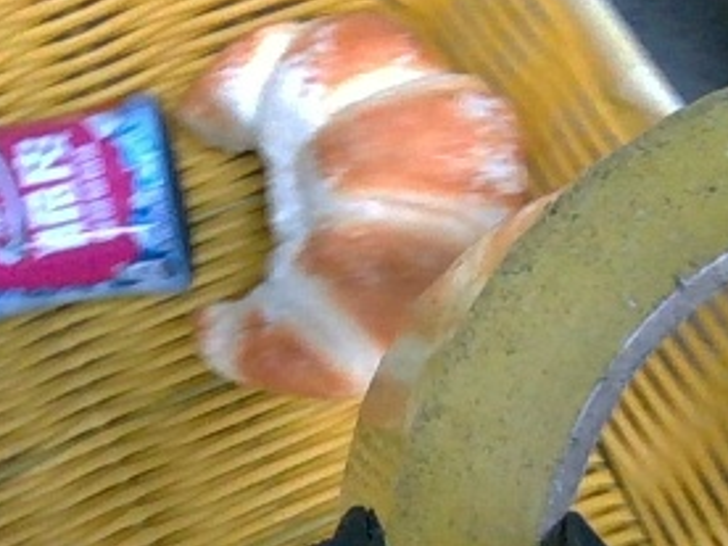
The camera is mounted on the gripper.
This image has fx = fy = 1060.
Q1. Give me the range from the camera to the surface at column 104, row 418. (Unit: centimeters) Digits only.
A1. 26.3

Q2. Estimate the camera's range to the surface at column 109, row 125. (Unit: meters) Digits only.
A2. 0.243

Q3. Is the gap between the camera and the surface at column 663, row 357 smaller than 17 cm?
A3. No.

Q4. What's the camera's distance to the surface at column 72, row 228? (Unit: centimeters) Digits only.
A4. 23.7

